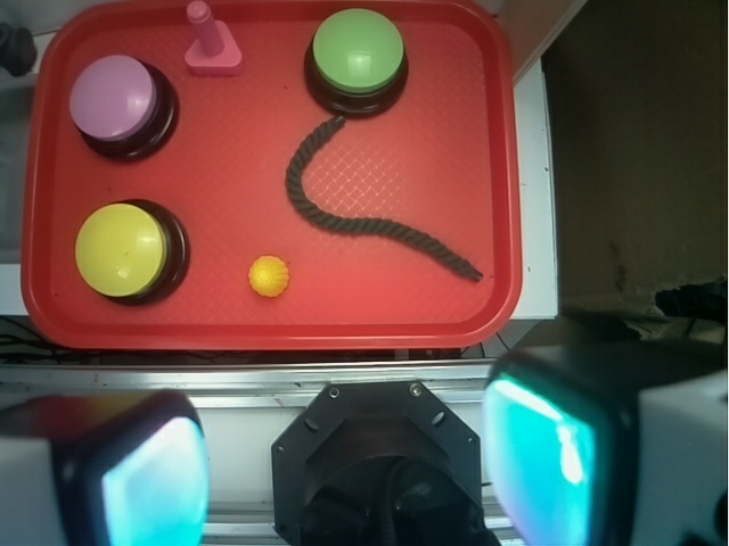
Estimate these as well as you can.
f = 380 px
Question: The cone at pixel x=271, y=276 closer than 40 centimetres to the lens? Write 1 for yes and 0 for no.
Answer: 1

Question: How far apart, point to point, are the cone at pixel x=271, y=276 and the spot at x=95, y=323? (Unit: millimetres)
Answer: roughly 151 millimetres

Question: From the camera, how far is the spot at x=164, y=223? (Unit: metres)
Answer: Roughly 0.275 metres from the viewpoint.

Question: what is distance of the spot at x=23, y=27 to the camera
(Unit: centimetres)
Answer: Roughly 28.7 centimetres from the viewpoint.

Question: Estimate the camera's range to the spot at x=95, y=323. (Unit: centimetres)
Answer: The depth is 28.8 centimetres.

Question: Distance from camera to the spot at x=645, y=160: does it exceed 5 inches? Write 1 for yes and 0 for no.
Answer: 1

